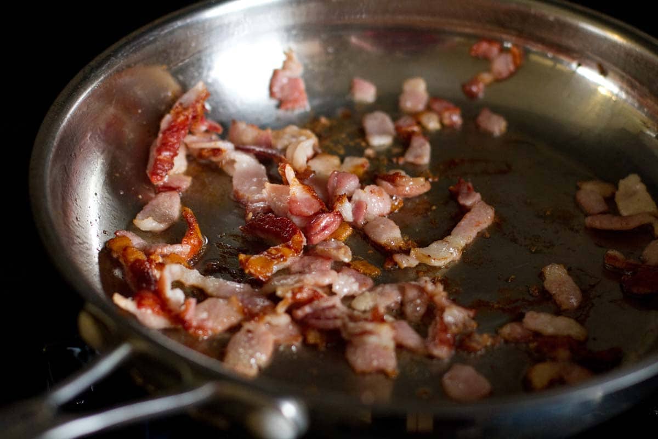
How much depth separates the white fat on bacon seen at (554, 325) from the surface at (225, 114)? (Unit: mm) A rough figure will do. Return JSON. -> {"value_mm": 102}
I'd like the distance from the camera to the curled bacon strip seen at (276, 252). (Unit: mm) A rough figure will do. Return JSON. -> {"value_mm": 403}
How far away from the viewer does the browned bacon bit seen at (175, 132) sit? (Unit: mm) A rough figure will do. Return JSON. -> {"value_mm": 447}
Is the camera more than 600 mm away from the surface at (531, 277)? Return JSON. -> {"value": false}
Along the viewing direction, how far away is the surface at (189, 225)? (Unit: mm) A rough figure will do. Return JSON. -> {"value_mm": 416}
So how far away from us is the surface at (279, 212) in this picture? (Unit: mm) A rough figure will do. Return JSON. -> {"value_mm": 427}
